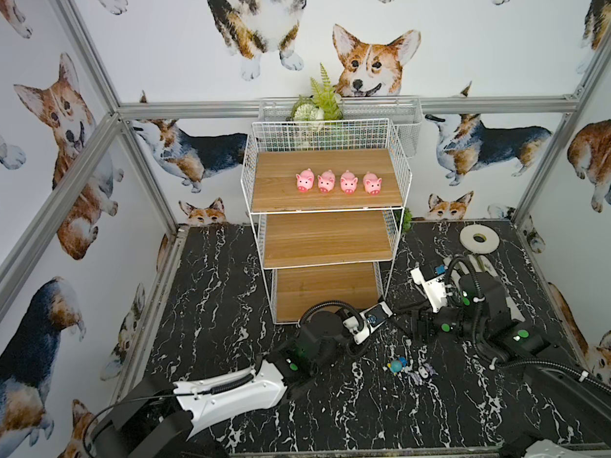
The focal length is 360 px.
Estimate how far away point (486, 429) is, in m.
0.824
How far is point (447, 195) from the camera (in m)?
1.199
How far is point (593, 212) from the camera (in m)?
0.938
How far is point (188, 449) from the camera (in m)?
0.555
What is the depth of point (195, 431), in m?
0.463
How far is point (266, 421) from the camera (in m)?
0.837
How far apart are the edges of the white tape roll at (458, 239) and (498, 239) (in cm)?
12.8
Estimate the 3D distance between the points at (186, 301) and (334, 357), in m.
0.572
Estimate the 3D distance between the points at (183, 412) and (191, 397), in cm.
2.3
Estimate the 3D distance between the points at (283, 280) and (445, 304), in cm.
52.4
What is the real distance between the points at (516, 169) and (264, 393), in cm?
100.6
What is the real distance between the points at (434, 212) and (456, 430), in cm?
70.0
